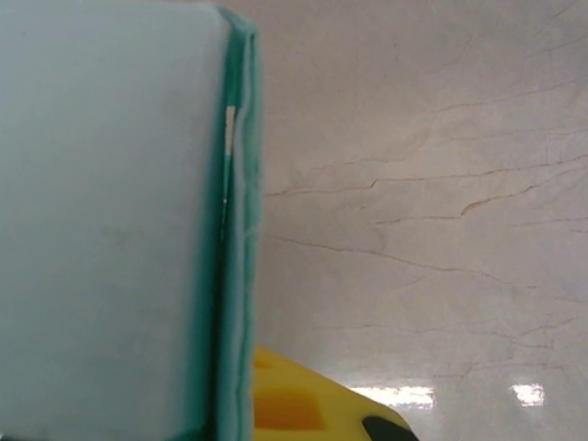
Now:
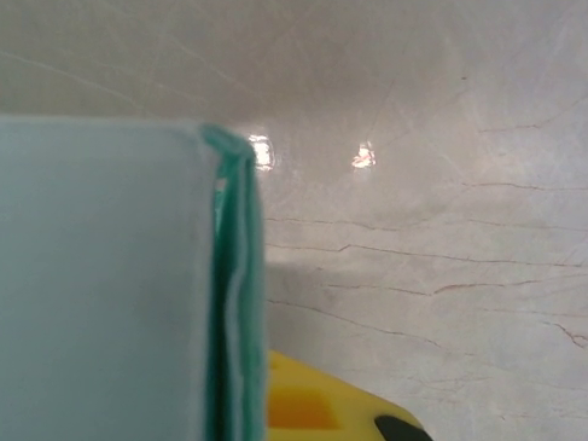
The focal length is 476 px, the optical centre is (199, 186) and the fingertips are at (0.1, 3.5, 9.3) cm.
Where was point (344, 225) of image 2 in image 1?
[366, 162]
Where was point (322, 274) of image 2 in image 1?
[367, 213]
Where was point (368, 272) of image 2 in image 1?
[401, 203]
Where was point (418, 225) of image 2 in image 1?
[417, 151]
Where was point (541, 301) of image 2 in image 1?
[556, 206]
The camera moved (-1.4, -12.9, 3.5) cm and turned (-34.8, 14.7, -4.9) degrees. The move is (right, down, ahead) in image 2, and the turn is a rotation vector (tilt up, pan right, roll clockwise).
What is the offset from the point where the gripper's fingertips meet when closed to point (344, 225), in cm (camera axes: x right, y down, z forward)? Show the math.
Same point in image 1: (366, 162)
Lens distortion: small
Corrected for the turn = (366, 162) rotated by (34.8, -14.7, 4.9) degrees = (273, -156)
Shift in y = -156 - 225 = -381 px
Pixels from centre = -156 - 186 = -342 px
Depth = (focal length * move down - pixels from centre * move ahead) / shift = (476 * (-12.9) - (-342) * 3.5) / (-381) = (-6140.4 - (-1197)) / (-381) = -4943.4 / (-381) = 13.0 cm
Right of the camera = (x - centre x) * depth / focal length = (344 - 199) * 13.0 / 476 = 4.0 cm
Down from the camera = (y - centre y) * depth / focal length = (225 - 186) * 13.0 / 476 = 1.1 cm
Offset = (right, down, depth) - fingertips = (4.0, 1.1, 13.0) - (0.1, 3.5, 9.3) = (3.9, -2.4, 3.7) cm
Between the fingers? no
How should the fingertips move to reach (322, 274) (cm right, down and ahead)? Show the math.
Same point in image 1: (367, 213)
Lens distortion: small
Corrected for the turn = (367, 213) rotated by (34.8, -14.7, 4.9) degrees = (261, -88)
Shift in y = -88 - 274 = -362 px
Pixels from centre = -88 - 186 = -274 px
Depth = (focal length * move down - pixels from centre * move ahead) / shift = (476 * (-12.9) - (-274) * 3.5) / (-362) = (-6140.4 - (-959)) / (-362) = -5181.4 / (-362) = 14.3 cm
Right of the camera = (x - centre x) * depth / focal length = (322 - 199) * 14.3 / 476 = 3.7 cm
Down from the camera = (y - centre y) * depth / focal length = (274 - 186) * 14.3 / 476 = 2.6 cm
Offset = (right, down, depth) - fingertips = (3.7, 2.6, 14.3) - (0.1, 3.5, 9.3) = (3.6, -0.9, 5.0) cm
Between the fingers? no
